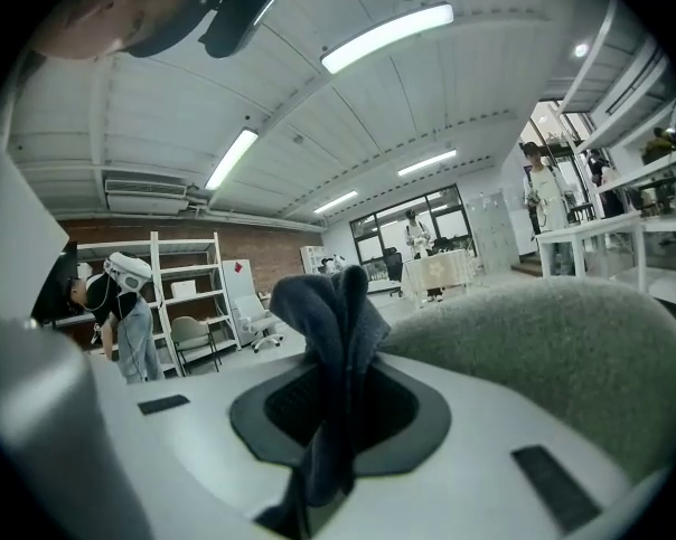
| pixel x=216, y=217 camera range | 290 cm |
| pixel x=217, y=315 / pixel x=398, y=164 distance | 488 cm |
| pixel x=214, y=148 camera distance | 174 cm |
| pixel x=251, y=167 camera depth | 241 cm |
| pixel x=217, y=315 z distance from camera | 276 cm |
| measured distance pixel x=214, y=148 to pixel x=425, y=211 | 497 cm |
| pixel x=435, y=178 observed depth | 394 cm |
